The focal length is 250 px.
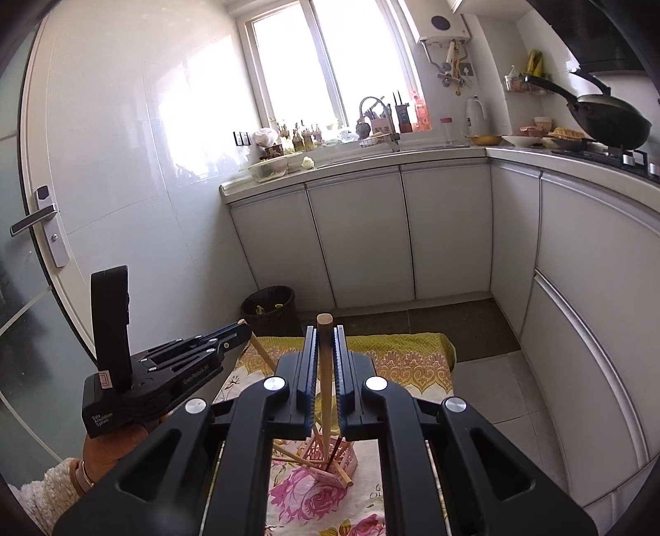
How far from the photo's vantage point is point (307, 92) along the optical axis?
4.568 ft

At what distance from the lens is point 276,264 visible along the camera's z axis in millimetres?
1235

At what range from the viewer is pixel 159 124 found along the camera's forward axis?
2.260 feet

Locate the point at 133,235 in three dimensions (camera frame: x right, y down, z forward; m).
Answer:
(-0.590, -0.113, 0.610)

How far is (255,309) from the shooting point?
1192 mm

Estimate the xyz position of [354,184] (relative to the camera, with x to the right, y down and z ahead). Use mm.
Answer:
(119, -359, 989)

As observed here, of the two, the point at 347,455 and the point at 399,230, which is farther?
the point at 399,230

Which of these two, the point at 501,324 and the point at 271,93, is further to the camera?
the point at 271,93

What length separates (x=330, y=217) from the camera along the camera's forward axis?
107.3cm

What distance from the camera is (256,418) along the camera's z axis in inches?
2.41

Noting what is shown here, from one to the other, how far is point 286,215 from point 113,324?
3.386 feet

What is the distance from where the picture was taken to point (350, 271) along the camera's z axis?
3.864ft

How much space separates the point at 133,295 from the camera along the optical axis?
0.597m

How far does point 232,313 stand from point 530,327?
1.217m

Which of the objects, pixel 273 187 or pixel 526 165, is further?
pixel 273 187

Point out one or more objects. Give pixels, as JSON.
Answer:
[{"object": "pink slotted basket", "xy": [330, 460]}]

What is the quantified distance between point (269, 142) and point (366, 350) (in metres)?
1.399

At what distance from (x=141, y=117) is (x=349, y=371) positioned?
1019mm
